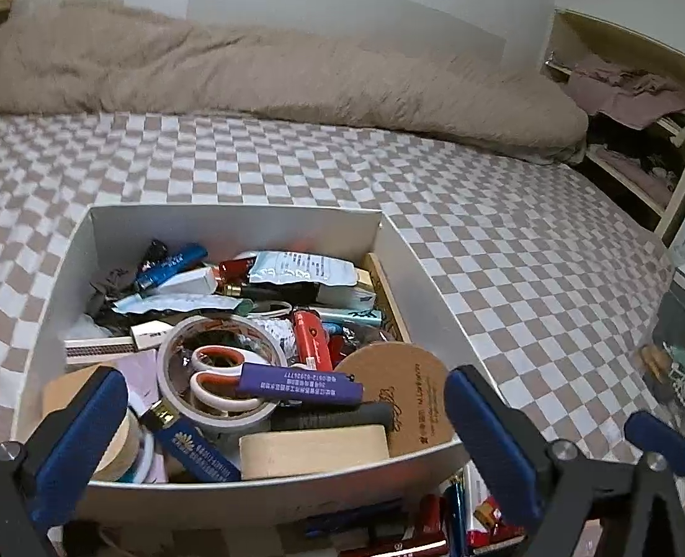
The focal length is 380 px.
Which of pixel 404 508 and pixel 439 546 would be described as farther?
pixel 404 508

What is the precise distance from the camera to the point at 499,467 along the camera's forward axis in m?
0.080

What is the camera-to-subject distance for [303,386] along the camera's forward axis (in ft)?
0.764

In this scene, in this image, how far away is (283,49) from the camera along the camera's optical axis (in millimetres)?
873

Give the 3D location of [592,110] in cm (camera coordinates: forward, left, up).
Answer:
(108.7, -95.5, 58.5)

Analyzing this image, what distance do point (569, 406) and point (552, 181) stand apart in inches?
34.34

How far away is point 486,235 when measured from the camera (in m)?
0.673

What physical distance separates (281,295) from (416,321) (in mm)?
127

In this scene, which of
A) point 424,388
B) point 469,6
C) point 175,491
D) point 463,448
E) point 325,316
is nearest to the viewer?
point 175,491

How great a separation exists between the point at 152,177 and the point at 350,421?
0.504 metres

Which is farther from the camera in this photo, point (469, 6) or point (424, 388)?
point (469, 6)

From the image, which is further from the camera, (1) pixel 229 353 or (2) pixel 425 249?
(2) pixel 425 249

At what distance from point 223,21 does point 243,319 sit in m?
1.075

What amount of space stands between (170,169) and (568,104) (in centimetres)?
129.0

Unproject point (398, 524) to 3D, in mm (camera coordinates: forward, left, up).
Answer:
(249, -50, -189)

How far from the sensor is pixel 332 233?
40.5 cm

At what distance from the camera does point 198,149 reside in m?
0.654

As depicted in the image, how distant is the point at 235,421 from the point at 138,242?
221 millimetres

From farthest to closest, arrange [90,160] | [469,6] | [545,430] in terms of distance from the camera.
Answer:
1. [469,6]
2. [90,160]
3. [545,430]

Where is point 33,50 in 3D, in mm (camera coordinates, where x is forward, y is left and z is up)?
(557, 713, 547)

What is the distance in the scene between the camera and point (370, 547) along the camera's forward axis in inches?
9.27

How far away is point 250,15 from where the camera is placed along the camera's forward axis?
0.939 metres

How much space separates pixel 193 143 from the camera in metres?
0.671
